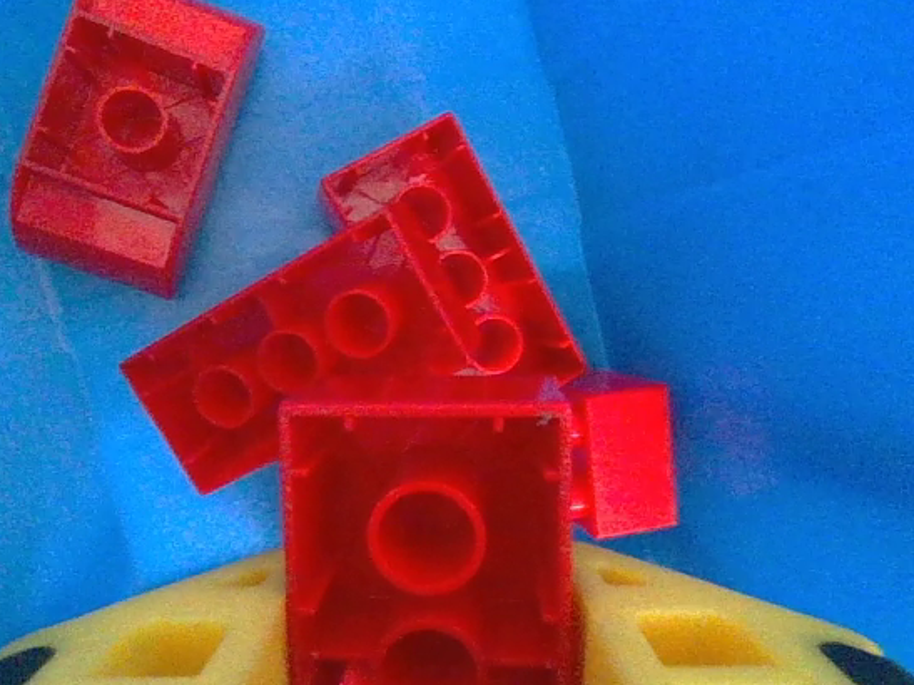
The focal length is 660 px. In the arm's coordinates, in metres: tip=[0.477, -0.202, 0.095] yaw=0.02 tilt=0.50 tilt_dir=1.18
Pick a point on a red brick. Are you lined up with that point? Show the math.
Red brick: at (426, 518)
Spot straight below the gripper: (430, 581)
Offset right in the picture ≈ -0.003 m
Offset up in the picture ≈ 0.013 m
Picture right, in the arm's axes = (cos(yaw), sin(yaw)) = (cos(0.02), sin(0.02)) = (1.000, 0.020)
Picture up, in the arm's axes = (-sin(yaw), cos(yaw)) = (-0.020, 1.000)
Move = offset right × picture right + offset up × picture up = -0.003 × (1.000, 0.020) + 0.013 × (-0.020, 1.000) = (-0.003, 0.013) m
Target = tip + move = (0.477, -0.202) + (-0.003, 0.013) = (0.474, -0.189) m
Distance to move = √((-0.003)² + 0.013²) = 0.013 m
Lined up (within 0.02 m)? 0.013 < 0.02, so yes
